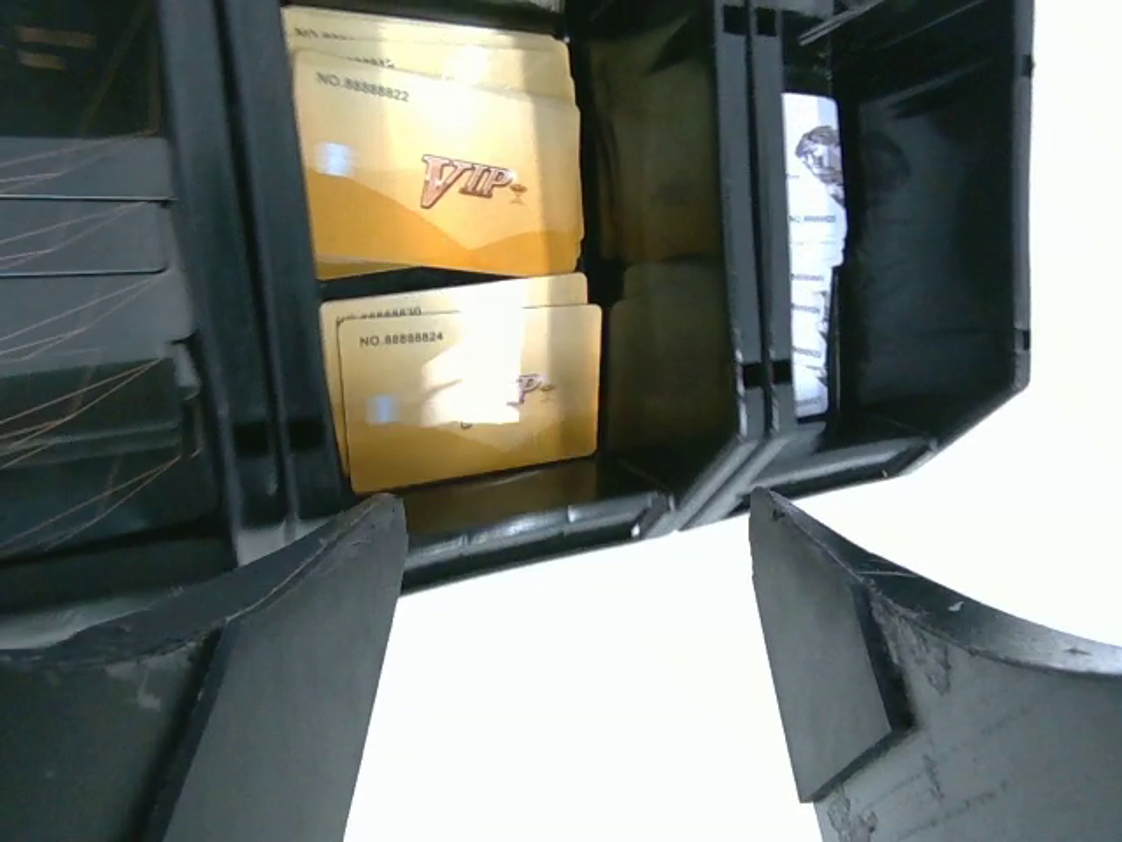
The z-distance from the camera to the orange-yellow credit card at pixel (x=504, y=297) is 21 centimetres.
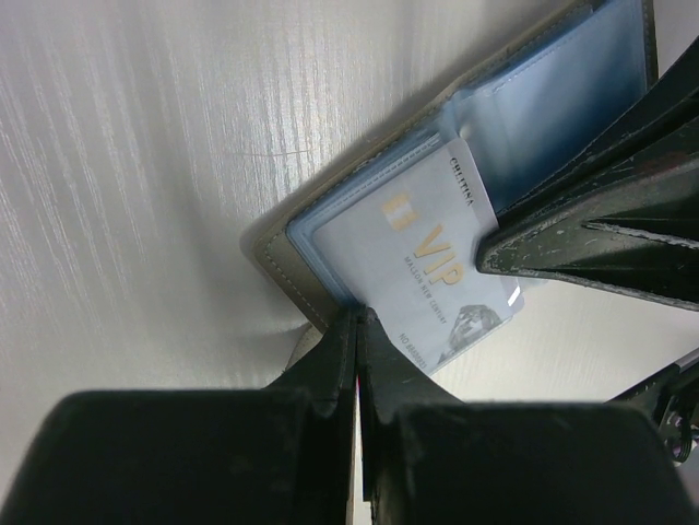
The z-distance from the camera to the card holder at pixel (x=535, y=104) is 14 centimetres.
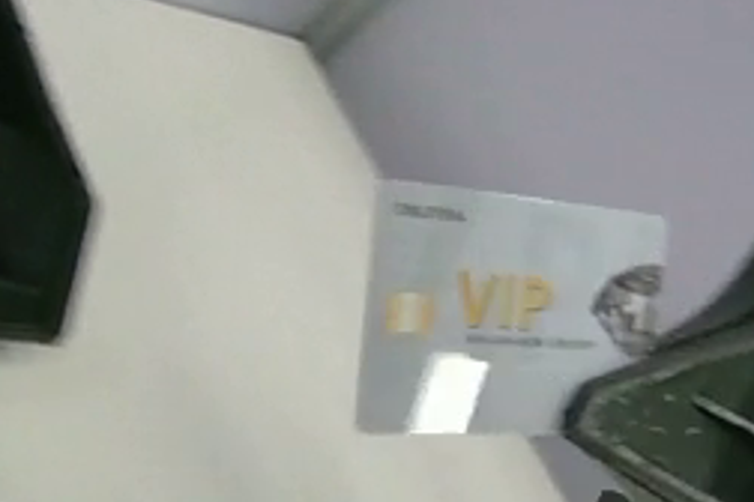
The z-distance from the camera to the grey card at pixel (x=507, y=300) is 26 centimetres.
